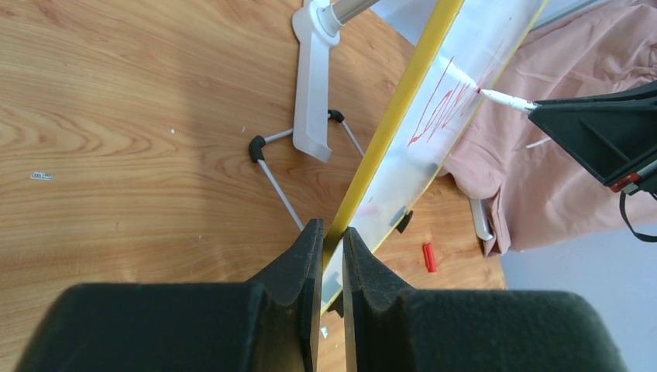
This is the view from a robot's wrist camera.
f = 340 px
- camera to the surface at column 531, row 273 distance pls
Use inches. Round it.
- The depth is 31 inches.
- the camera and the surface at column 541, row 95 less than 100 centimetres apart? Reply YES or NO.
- YES.
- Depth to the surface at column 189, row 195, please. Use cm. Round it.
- Estimated at 23 centimetres.
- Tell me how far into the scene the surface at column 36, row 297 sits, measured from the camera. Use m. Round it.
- Close to 0.16 metres.
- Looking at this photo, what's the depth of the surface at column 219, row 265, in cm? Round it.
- The surface at column 219, row 265 sits about 24 centimetres away.
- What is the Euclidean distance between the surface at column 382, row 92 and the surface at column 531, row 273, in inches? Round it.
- ~23 inches
